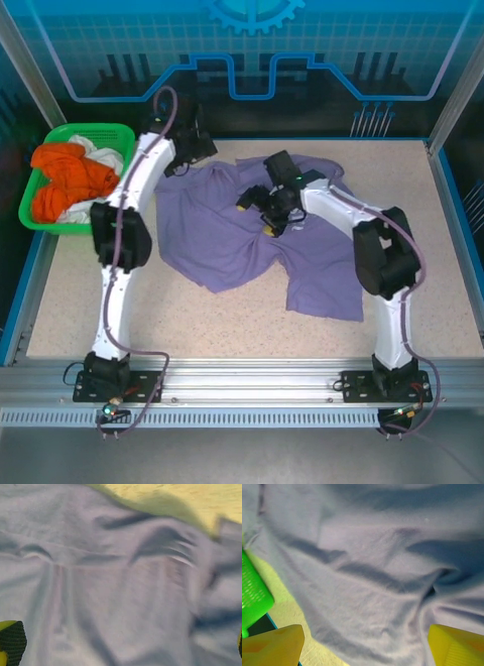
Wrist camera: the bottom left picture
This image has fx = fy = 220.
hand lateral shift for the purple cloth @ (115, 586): left: 1.6cm
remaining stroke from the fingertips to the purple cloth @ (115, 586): 12.9cm
